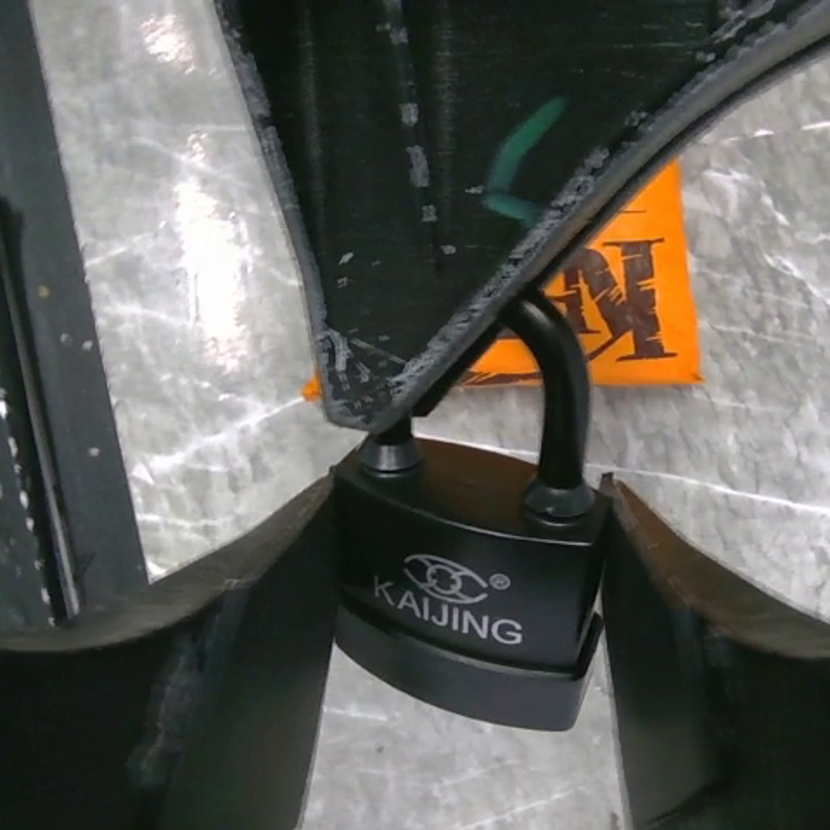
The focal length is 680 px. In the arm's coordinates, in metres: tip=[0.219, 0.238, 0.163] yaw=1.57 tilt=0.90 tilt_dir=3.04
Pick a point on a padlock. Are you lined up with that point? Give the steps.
Padlock: at (472, 545)
Spot straight below the gripper: (470, 495)
Error right in the image ≈ -0.002 m
Error up in the image ≈ -0.006 m
Image right, in the arm's axes = (cos(yaw), sin(yaw)) = (cos(1.57), sin(1.57)) = (0.001, 1.000)
Image up, in the arm's axes = (-sin(yaw), cos(yaw)) = (-1.000, 0.001)
Move = error right * image right + error up * image up = -0.002 * (0.001, 1.000) + (-0.006) * (-1.000, 0.001) = (0.006, -0.002) m
Goal = tip + move = (0.219, 0.238) + (0.006, -0.002) = (0.225, 0.236) m
Length of the move = sqrt(0.006^2 + (-0.002)^2) = 0.006 m
Lined up (within 0.02 m)? 0.006 < 0.02, so yes
